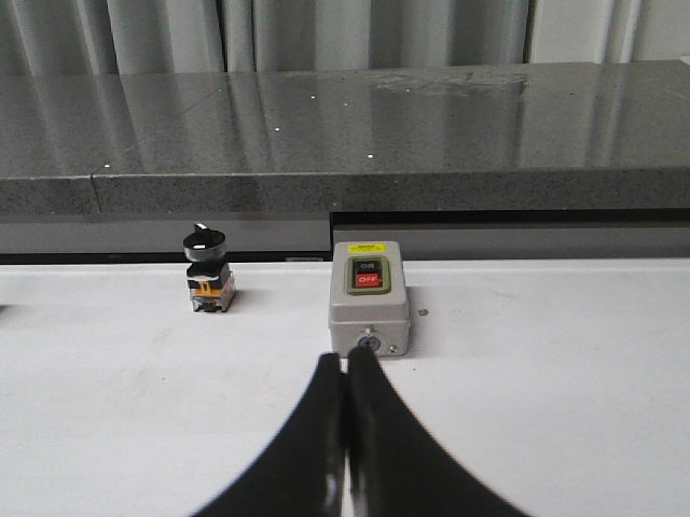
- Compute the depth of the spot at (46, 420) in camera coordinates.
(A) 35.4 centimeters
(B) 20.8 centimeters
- (A)
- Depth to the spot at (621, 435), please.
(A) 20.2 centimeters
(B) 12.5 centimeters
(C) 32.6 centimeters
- (C)
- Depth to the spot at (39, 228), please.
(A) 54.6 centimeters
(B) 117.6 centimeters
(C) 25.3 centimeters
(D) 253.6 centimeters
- (A)
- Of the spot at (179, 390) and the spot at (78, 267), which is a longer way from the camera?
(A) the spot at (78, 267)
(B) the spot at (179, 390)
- (A)
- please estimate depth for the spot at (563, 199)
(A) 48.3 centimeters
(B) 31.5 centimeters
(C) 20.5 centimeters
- (A)
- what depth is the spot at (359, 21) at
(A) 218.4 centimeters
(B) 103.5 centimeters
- (B)
